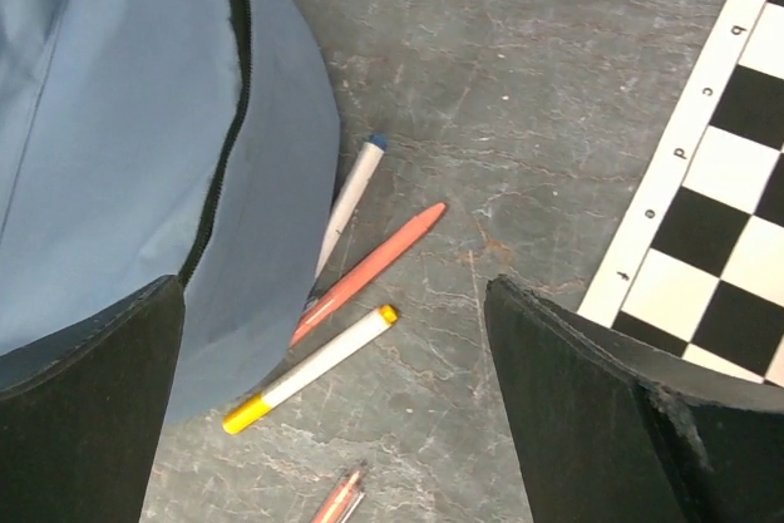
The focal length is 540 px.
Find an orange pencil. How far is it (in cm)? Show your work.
Location: (388, 252)
Opposite edges: (295, 331), (444, 204)
Size in the image = √((444 - 295)² + (331 - 204)²) = 196 px
True size ≈ 11.4 cm
Depth = focal length · true size / size in the image = 540 · 11.4 / 196 = 31.4 cm
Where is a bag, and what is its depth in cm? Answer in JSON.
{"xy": [74, 122], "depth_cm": 30.5}
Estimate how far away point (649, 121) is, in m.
0.30
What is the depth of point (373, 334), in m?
0.31
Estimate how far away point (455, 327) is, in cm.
30.9
